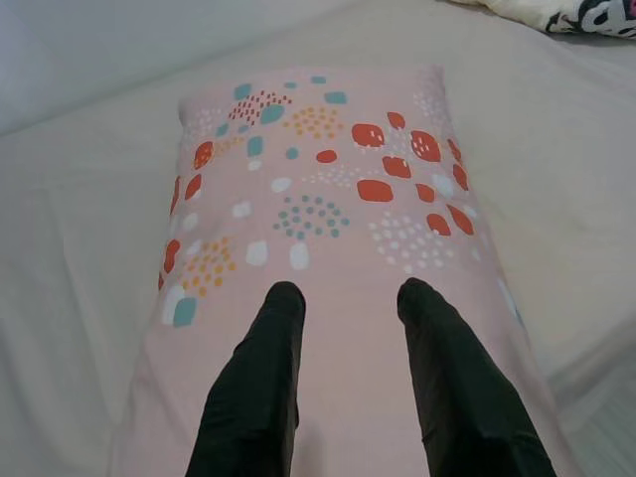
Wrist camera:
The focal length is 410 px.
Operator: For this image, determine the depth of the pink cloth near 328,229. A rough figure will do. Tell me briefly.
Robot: The distance between the lens and the pink cloth near 328,229 is 13 inches.
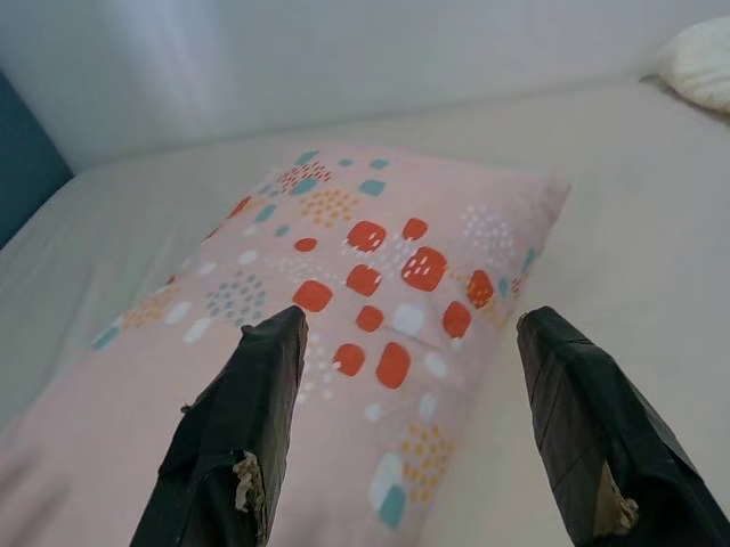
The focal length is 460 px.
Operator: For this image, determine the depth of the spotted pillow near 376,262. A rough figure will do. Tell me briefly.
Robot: The distance between the lens and the spotted pillow near 376,262 is 15 inches.
